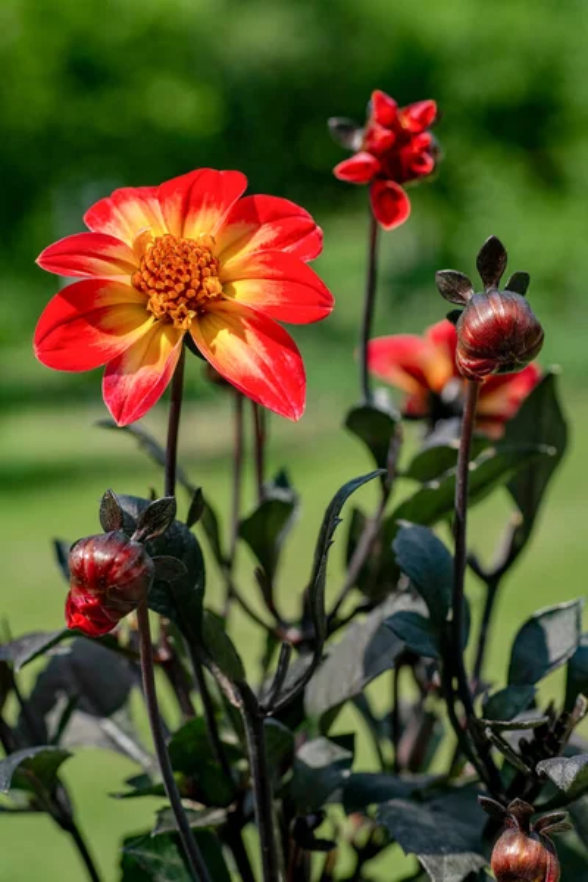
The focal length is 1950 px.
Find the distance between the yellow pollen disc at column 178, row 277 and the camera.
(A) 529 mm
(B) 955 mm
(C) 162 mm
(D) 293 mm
A
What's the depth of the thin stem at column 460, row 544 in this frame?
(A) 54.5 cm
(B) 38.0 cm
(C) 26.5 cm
A
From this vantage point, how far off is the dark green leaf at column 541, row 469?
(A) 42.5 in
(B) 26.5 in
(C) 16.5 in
B
